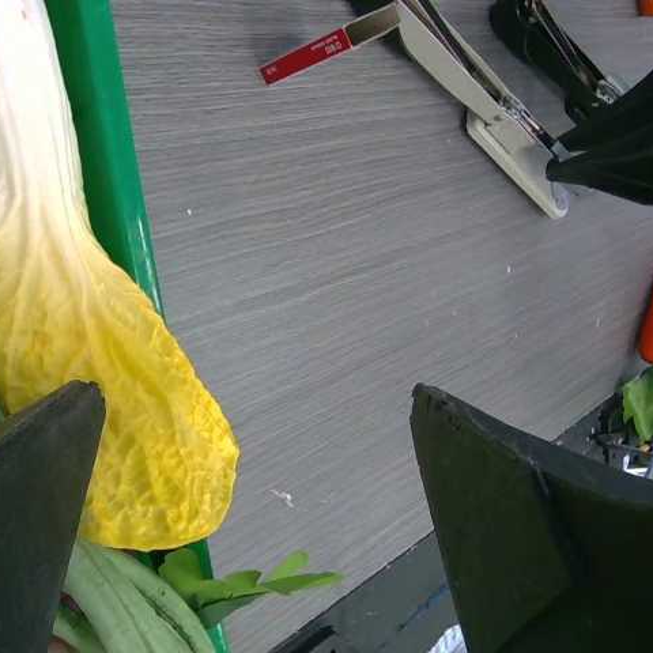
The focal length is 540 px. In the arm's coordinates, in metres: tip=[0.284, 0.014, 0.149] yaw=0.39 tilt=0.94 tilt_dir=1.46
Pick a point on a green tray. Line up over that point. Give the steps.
Green tray: at (82, 23)
Spot straight below the gripper: (184, 371)
Offset right in the picture ≈ -0.024 m
Offset up in the picture ≈ 0.121 m
Picture right, in the arm's axes = (cos(yaw), sin(yaw)) = (cos(0.39), sin(0.39)) = (0.925, 0.380)
Picture up, in the arm's axes = (-sin(yaw), cos(yaw)) = (-0.380, 0.925)
Move = offset right × picture right + offset up × picture up = -0.024 × (0.925, 0.380) + 0.121 × (-0.380, 0.925) = (-0.068, 0.103) m
New position = tip + move = (0.284, 0.014) + (-0.068, 0.103) = (0.216, 0.117) m
Distance to move = √((-0.068)² + 0.103²) = 0.123 m
Lined up before the move (within 0.02 m)? 0.123 ≥ 0.02, so no
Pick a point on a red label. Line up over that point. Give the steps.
Red label: at (333, 44)
Spot straight below the gripper: (184, 371)
Offset right in the picture ≈ 0.093 m
Offset up in the picture ≈ 0.143 m
Picture right, in the arm's axes = (cos(yaw), sin(yaw)) = (cos(0.39), sin(0.39)) = (0.925, 0.380)
Picture up, in the arm's axes = (-sin(yaw), cos(yaw)) = (-0.380, 0.925)
Move = offset right × picture right + offset up × picture up = 0.093 × (0.925, 0.380) + 0.143 × (-0.380, 0.925) = (0.032, 0.168) m
New position = tip + move = (0.284, 0.014) + (0.032, 0.168) = (0.316, 0.182) m
Distance to move = √(0.032² + 0.168²) = 0.171 m
Lined up before the move (within 0.02 m)? 0.171 ≥ 0.02, so no
